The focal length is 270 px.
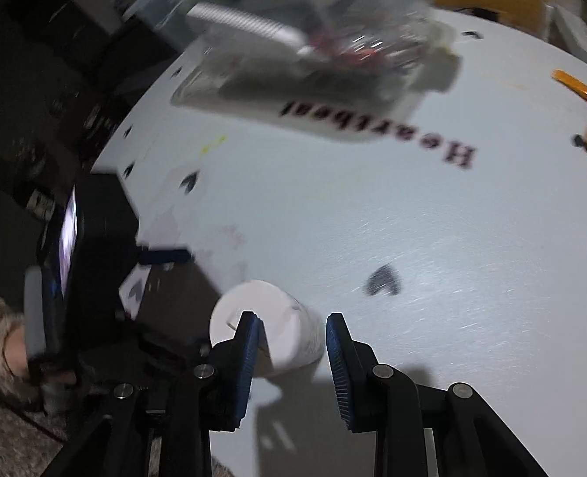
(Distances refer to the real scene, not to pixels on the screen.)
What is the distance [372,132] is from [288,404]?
0.249 metres

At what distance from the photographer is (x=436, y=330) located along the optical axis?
0.160 m

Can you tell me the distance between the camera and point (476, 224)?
0.568 ft

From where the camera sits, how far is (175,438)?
0.045 meters

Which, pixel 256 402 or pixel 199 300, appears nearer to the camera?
pixel 256 402

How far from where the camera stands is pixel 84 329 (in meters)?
0.101

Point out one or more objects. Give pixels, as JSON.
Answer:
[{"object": "clear plastic container", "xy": [305, 33]}]

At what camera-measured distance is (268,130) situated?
290 mm

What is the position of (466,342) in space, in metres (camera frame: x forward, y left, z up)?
(0.148, -0.119, -0.070)

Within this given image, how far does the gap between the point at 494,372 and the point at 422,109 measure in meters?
0.240

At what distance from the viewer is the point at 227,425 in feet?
0.195

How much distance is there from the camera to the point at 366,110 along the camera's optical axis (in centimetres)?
25.1

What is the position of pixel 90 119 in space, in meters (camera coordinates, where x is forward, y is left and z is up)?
(1.607, 1.663, 1.005)

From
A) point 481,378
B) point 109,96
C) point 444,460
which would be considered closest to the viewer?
point 444,460

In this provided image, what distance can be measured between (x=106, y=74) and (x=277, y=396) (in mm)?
2493

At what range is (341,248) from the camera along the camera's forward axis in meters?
0.209

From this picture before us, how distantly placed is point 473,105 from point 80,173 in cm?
33.3

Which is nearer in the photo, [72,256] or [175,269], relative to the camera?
[72,256]
